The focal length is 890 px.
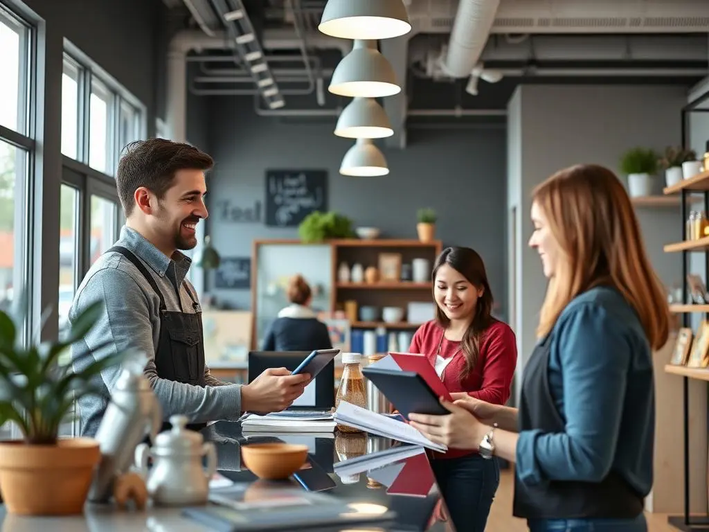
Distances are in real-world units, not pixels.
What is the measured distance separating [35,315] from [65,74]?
1.58 m

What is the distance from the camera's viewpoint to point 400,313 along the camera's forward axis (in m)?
8.70

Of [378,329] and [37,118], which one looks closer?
[37,118]

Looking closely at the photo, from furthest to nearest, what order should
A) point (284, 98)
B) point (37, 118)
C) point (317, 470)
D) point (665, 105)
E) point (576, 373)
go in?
point (284, 98)
point (665, 105)
point (37, 118)
point (317, 470)
point (576, 373)

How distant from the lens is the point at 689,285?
5.63m

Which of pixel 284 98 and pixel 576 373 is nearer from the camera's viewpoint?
pixel 576 373

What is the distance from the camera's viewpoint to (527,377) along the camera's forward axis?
5.63ft

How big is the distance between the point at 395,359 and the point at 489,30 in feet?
13.6

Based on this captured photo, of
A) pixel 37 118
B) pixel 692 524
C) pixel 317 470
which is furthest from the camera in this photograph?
pixel 692 524

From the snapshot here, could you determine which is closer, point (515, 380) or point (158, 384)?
point (158, 384)

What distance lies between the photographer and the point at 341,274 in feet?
28.9

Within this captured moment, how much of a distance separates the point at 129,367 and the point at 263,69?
5.59m

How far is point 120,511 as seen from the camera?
1493 mm

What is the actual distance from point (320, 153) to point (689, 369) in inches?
195

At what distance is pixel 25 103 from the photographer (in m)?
4.55

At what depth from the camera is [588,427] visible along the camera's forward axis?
5.08 ft

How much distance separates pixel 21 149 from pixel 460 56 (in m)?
3.14

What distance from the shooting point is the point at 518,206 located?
7.77 meters

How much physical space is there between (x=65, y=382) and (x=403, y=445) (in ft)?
3.95

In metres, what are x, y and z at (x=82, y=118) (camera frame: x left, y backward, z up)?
(1.70, -5.57, 0.92)

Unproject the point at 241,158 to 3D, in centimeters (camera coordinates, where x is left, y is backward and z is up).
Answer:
(118, -928, 112)

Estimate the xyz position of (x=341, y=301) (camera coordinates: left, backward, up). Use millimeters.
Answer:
(130, -9055, -362)

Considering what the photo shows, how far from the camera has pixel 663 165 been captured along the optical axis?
6.41m
